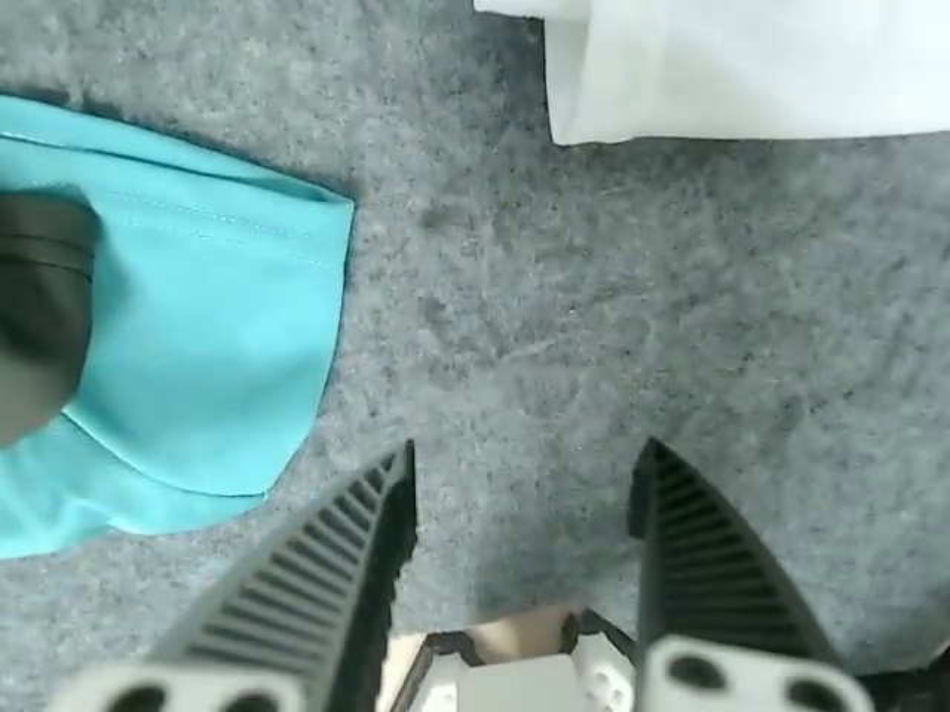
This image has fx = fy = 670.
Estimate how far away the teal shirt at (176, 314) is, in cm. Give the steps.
Real span ~ 11.4 cm
Opposite edges: (176, 140), (176, 531)
Span in pixels = 531 - 140 = 391 px
Distance = focal length * real span / span in pixels = 670 * 11.4 / 391 = 19.5 cm
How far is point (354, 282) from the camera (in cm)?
19.7
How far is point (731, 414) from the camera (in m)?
0.219
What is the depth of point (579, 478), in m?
0.226
